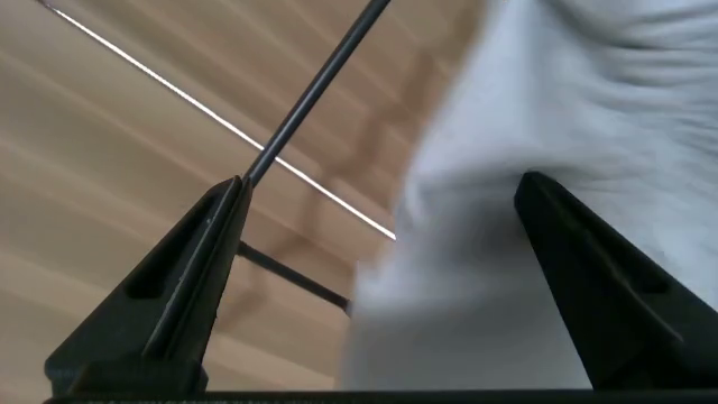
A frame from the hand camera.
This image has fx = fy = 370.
Am I right that the surface at 19,248 is closer to the camera than the surface at 320,320, or not? True or false?
=> true
between the surface at 97,272 and the surface at 257,319 which is further from camera
=> the surface at 257,319
Let me know the depth of the surface at 175,62.
=> 61.6 cm
How far away from the viewer does the surface at 80,217 sit?
=> 65.3 cm
From the camera, how far is the surface at 221,66?
=> 66.9 cm
